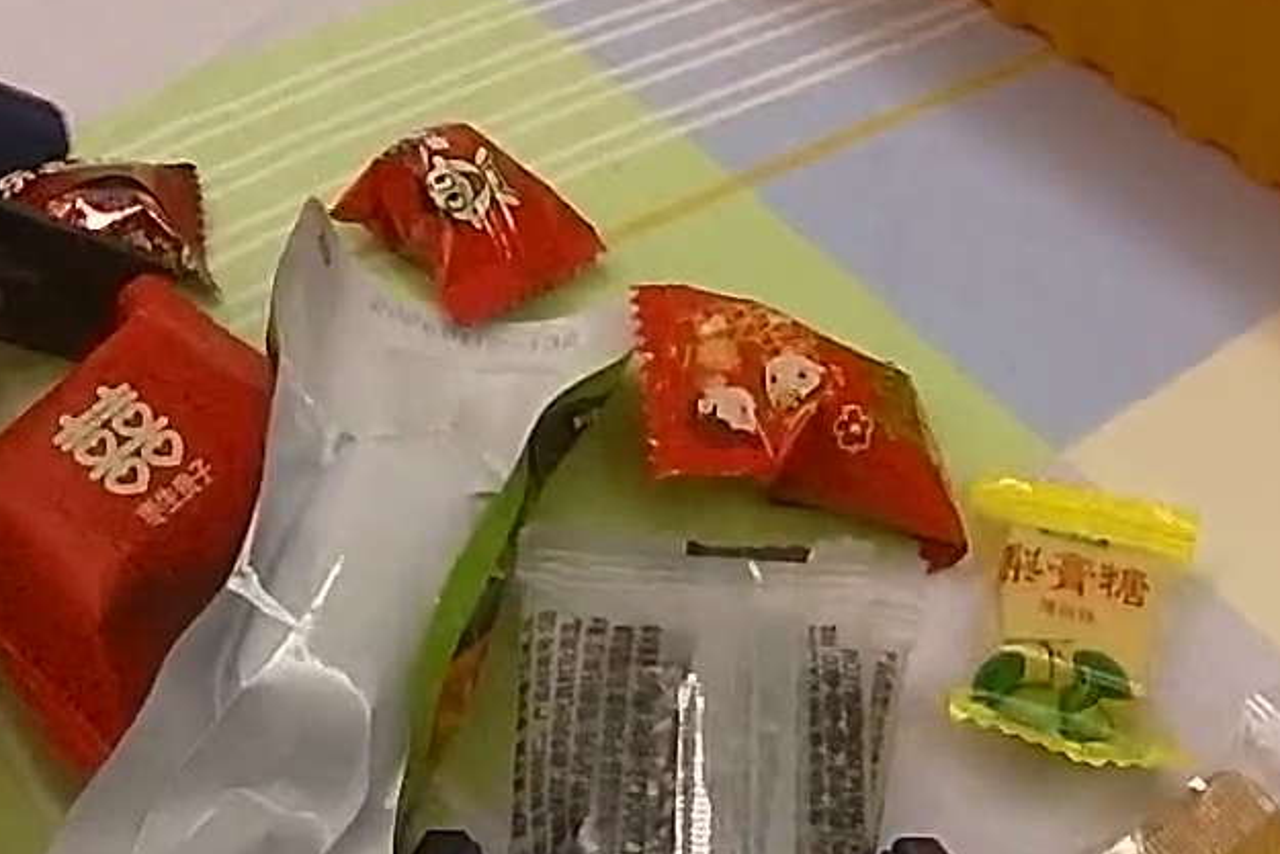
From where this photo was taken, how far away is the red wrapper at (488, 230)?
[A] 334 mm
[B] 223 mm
[B] 223 mm

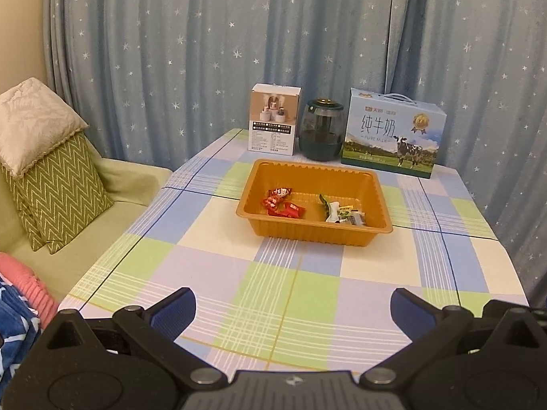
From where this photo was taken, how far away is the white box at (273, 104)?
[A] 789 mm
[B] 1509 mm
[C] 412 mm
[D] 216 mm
[A] 789 mm

